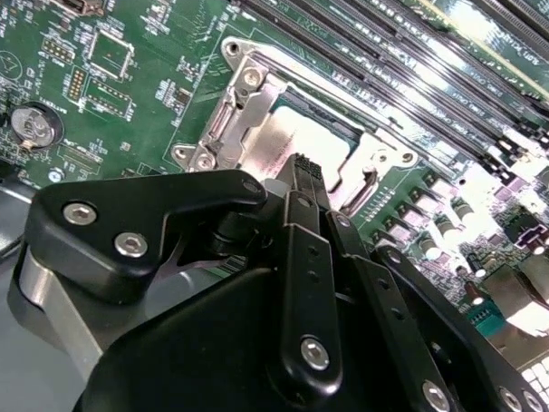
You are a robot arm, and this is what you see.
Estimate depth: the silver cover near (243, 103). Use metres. 0.159 m.
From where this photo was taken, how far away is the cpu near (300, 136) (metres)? 0.160 m.
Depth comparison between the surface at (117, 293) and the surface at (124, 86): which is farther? The surface at (124, 86).
